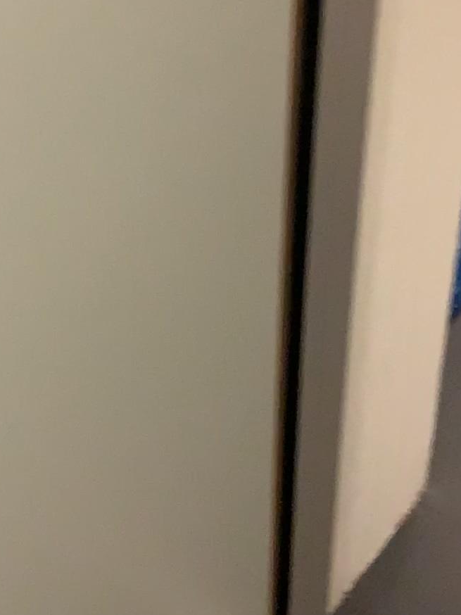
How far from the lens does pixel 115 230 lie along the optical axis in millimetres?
848

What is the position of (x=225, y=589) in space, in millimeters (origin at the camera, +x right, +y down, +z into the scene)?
(-6, 298, 1227)

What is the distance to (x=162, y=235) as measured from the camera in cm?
90

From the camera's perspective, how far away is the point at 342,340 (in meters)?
1.31

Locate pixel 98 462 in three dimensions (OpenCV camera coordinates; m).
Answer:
(-0.11, 0.13, 0.95)

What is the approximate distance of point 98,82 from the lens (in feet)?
2.57

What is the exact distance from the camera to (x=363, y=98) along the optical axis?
3.76 feet

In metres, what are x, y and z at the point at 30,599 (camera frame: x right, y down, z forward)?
(-0.17, 0.24, 0.94)

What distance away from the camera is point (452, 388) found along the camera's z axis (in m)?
2.26

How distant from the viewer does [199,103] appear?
2.90 ft

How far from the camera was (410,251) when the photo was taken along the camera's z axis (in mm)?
1531

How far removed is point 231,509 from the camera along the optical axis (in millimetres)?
1173
